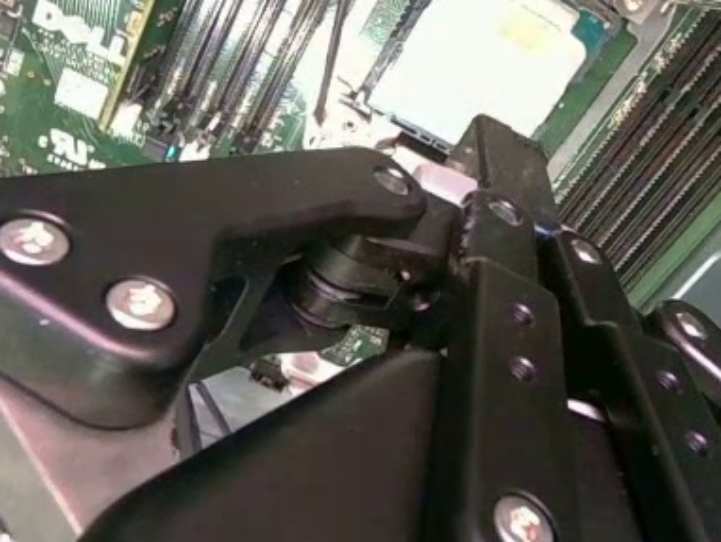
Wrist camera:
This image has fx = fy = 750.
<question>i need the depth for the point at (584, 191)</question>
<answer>It's 21.8cm away.</answer>
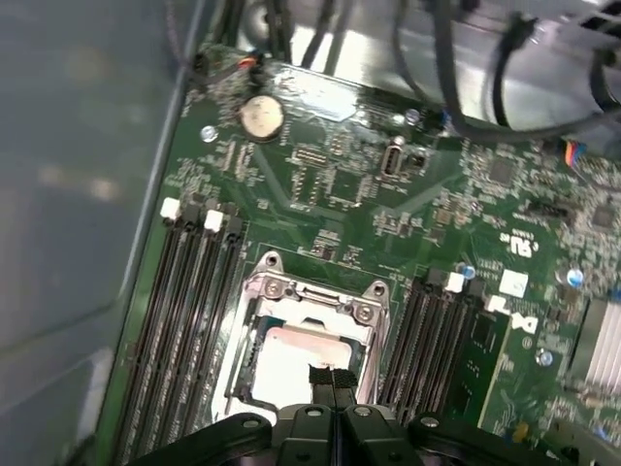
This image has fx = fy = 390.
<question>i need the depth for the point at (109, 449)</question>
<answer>It's 19.6cm away.</answer>
